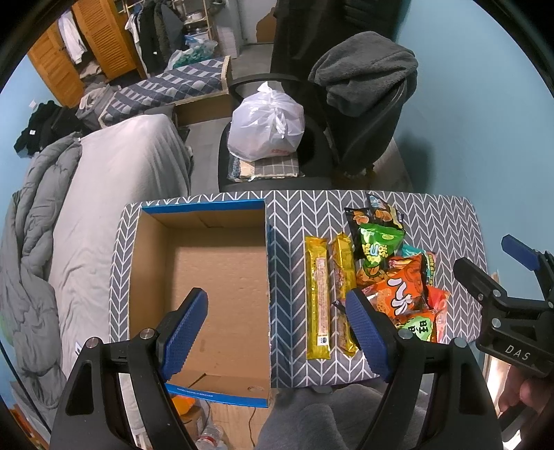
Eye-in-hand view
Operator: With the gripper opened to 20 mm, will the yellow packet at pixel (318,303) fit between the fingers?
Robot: nope
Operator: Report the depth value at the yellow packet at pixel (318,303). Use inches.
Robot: Around 13.4 in.
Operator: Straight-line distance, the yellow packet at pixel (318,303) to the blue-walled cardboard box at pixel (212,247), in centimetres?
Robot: It comes to 22.5 cm.
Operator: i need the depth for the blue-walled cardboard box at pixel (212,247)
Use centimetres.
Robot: I'd say 40.3 cm.
